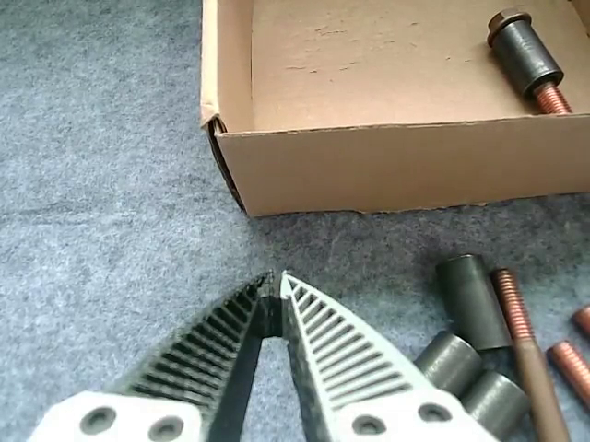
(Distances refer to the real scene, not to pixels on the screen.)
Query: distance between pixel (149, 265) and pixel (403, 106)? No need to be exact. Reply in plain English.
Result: The distance separating pixel (149, 265) and pixel (403, 106) is roughly 0.13 m.
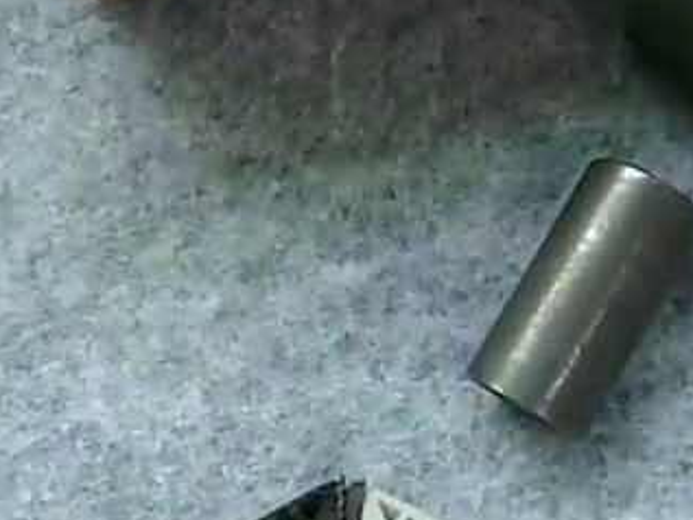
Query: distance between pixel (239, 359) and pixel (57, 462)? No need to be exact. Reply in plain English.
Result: The distance separating pixel (239, 359) and pixel (57, 462) is roughly 0.03 m.
